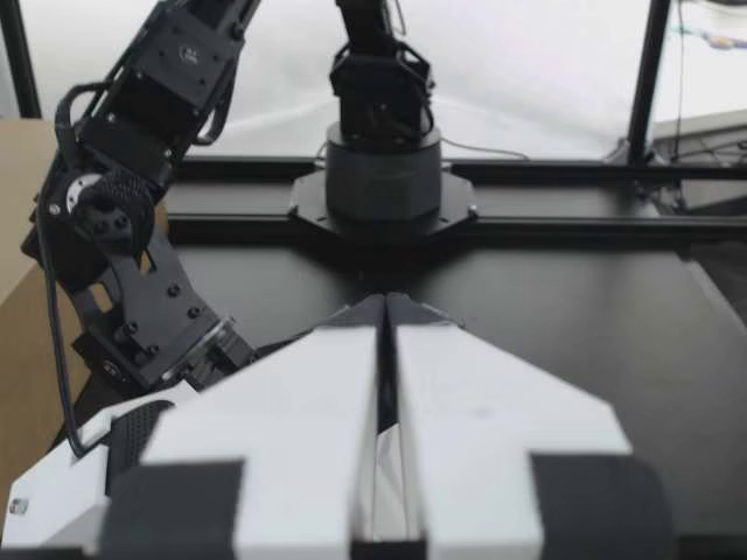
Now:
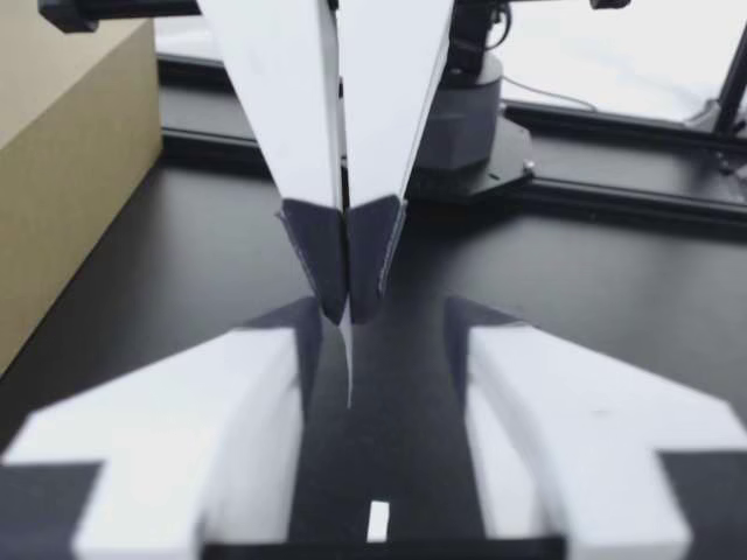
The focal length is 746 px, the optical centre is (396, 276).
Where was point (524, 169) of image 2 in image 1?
[469, 211]
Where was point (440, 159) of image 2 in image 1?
[399, 212]
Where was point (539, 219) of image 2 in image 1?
[488, 251]
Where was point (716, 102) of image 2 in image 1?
[625, 139]
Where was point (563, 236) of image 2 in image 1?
[509, 261]
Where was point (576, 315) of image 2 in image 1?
[524, 320]
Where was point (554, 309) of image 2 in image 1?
[506, 318]
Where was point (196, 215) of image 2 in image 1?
[203, 282]
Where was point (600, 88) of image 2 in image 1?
[531, 140]
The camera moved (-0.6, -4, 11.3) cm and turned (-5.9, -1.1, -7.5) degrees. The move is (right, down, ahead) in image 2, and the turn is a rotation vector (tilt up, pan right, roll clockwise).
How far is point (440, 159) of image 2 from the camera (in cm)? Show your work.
In image 1: (399, 212)
Lens distortion: small
Without the rotation = (399, 212) rotated by (5.9, 1.1, 7.5) degrees = (427, 136)
Parallax in y = 136 - 159 = -23 px
Pixels from centre = 136 - 276 = -140 px
Depth = (focal length · move down - pixels from centre · move ahead) / parallax = (746 · (-4) - (-140) · 11.3) / (-23) = (-2984 - (-1582)) / (-23) = -1402 / (-23) = 61.0 cm
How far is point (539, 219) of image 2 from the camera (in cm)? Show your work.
In image 1: (488, 251)
Lens distortion: small
Without the rotation = (488, 251) rotated by (5.9, 1.1, 7.5) degrees = (511, 187)
Parallax in y = 187 - 219 = -32 px
Pixels from centre = 187 - 276 = -89 px
Depth = (focal length · move down - pixels from centre · move ahead) / parallax = (746 · (-4) - (-89) · 11.3) / (-32) = (-2984 - (-1005.7)) / (-32) = -1978.3 / (-32) = 61.8 cm
